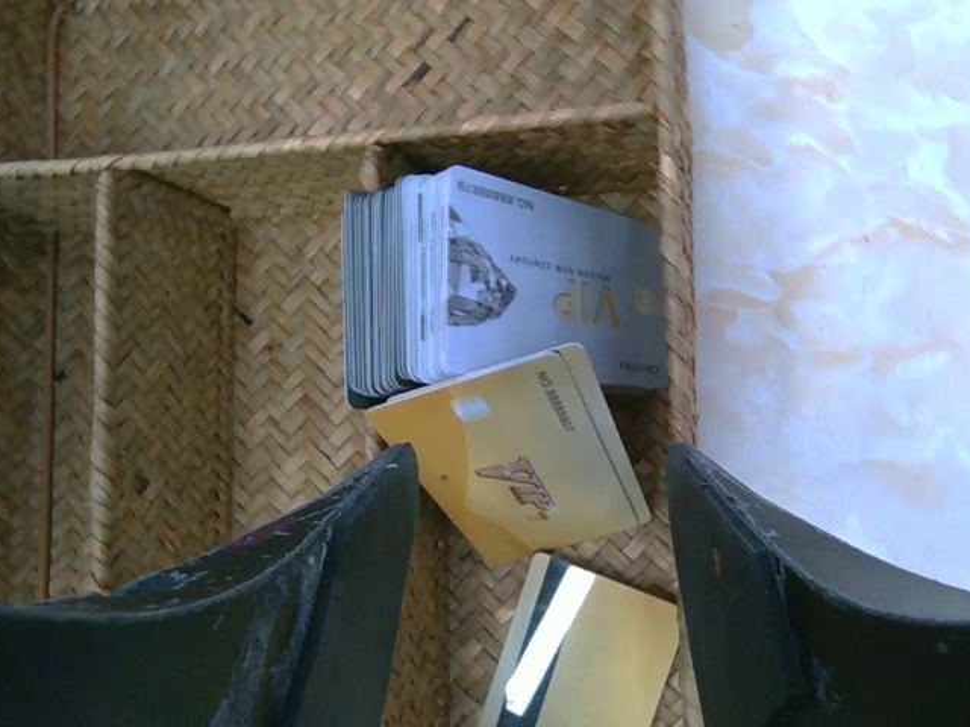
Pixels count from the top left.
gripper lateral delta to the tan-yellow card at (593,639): Right: 0.015 metres.
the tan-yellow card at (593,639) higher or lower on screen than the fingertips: Lower.
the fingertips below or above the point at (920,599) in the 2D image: Above.
